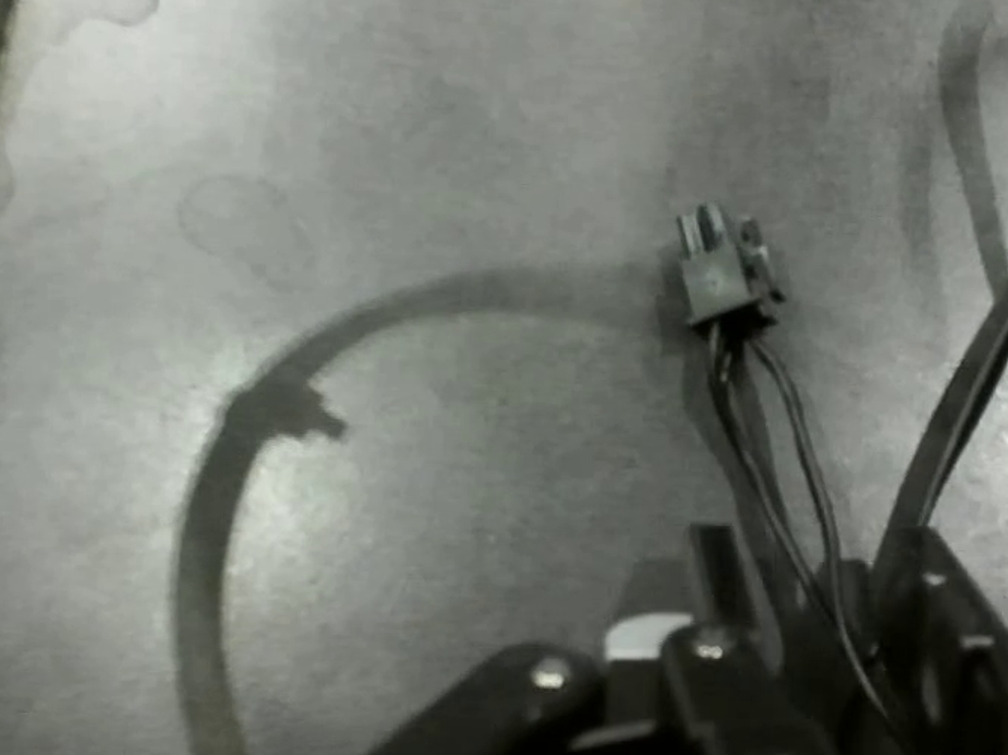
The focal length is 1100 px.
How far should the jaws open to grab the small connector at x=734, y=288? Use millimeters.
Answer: ~16 millimeters.
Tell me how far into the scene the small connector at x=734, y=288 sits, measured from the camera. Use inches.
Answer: ~7.5 inches.
